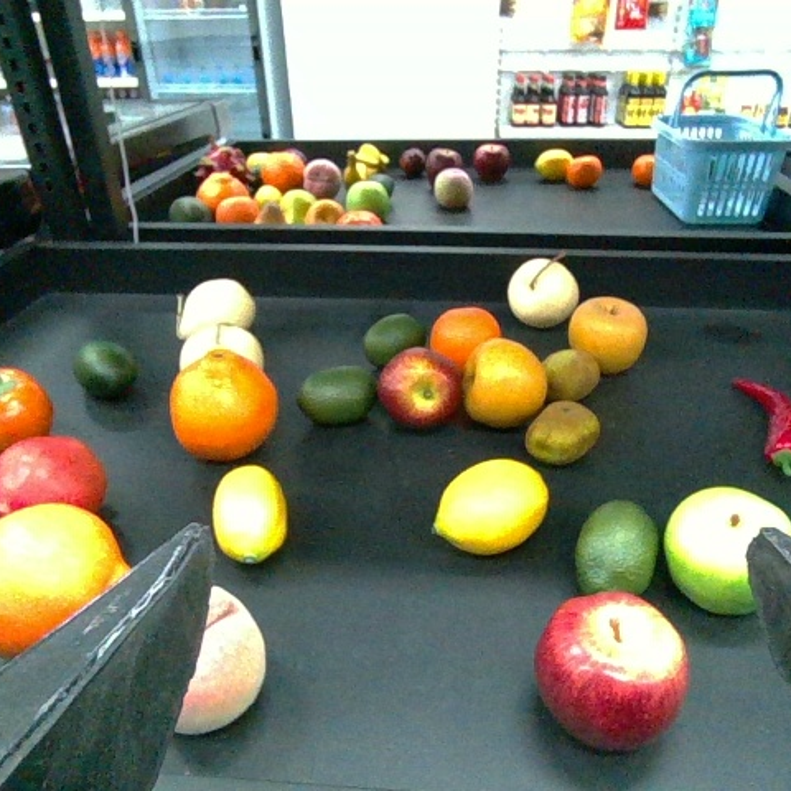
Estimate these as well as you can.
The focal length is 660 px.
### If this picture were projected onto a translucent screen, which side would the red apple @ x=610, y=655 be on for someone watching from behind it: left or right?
left

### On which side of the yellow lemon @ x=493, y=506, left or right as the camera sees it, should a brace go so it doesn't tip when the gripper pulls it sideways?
left

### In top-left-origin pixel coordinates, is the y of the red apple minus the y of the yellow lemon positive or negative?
positive

